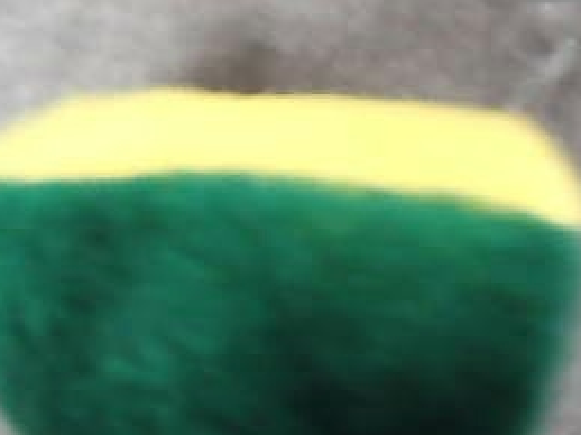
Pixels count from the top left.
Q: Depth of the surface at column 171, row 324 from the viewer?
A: 3.5 in
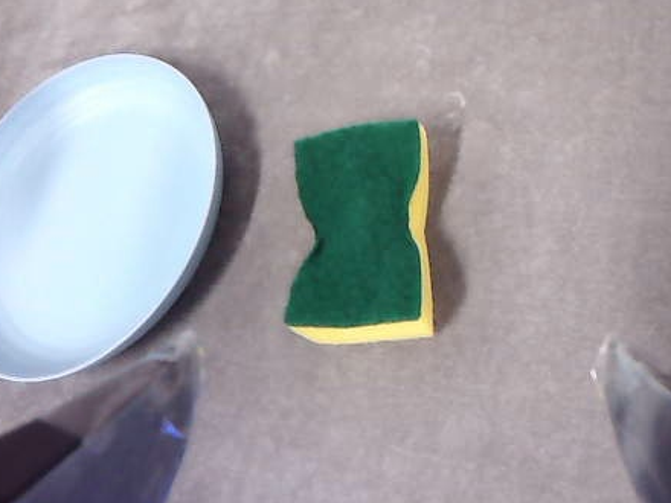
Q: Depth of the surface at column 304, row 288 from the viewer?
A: 12.8 in
